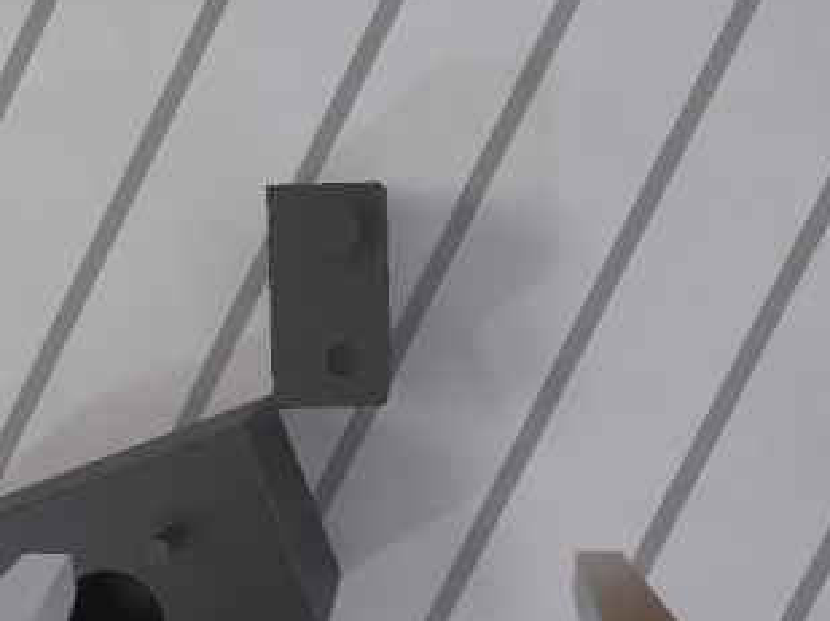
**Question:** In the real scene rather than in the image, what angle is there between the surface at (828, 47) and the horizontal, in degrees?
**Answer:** approximately 0°

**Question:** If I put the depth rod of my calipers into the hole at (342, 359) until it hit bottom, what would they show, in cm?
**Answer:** approximately 0.3 cm

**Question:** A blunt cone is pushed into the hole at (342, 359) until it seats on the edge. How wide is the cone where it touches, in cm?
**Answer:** approximately 0.9 cm

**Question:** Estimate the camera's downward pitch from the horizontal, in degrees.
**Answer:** approximately 85°

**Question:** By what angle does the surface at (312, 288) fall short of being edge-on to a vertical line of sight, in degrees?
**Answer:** approximately 90°

